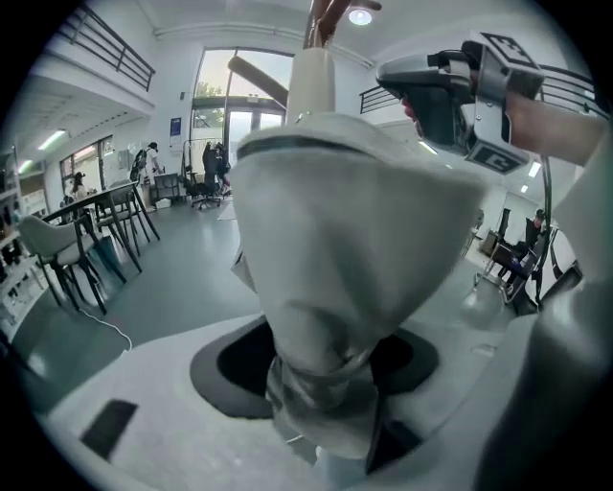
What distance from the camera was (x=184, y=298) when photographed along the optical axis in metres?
0.773

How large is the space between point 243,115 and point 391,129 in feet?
13.288

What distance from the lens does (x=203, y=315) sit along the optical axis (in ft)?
2.335

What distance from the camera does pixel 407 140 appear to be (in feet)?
11.621

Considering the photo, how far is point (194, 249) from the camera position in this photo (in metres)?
1.262

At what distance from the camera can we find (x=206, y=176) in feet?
7.667

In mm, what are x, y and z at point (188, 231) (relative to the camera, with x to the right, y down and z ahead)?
(-1604, -157, 1582)

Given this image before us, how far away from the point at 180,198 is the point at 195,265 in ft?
10.285

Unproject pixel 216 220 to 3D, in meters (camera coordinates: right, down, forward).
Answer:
(-1.417, -0.359, 1.981)

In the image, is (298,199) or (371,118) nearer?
(298,199)

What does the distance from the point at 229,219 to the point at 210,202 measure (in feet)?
4.198

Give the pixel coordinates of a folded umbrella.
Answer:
(354, 230)

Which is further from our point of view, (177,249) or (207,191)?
(207,191)

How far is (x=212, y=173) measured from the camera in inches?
93.14

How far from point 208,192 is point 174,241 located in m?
1.626

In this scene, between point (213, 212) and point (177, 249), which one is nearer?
point (177, 249)

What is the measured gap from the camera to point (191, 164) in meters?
2.736

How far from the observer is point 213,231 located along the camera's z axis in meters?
1.641
